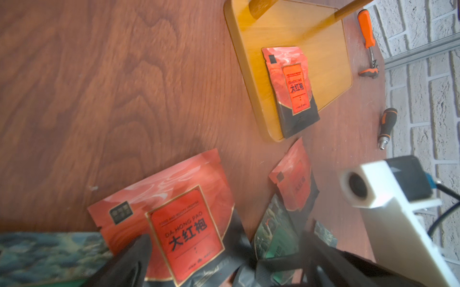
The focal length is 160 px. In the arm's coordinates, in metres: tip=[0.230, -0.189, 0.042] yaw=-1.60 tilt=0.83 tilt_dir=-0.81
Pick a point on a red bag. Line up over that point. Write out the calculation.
Red bag: pixel (184, 223)
Spot straight below the gripper: (202, 223)
Offset right in the image ≈ -0.014 m
Offset up in the image ≈ 0.003 m
Image right, in the arm's axes = (cos(yaw), sin(yaw)) = (cos(-1.60), sin(-1.60)) = (-0.029, -1.000)
Image up, in the arm's axes = (-sin(yaw), cos(yaw)) = (1.000, -0.029)
Move = offset right * image right + offset up * image up = -0.014 * (-0.029, -1.000) + 0.003 * (1.000, -0.029) = (0.003, 0.014) m
New position = tip + move = (0.230, -0.189) + (0.003, 0.014) = (0.233, -0.175) m
Distance to move = sqrt(0.003^2 + 0.014^2) = 0.014 m
Lined up before the move (within 0.02 m)? 0.014 < 0.02, so yes
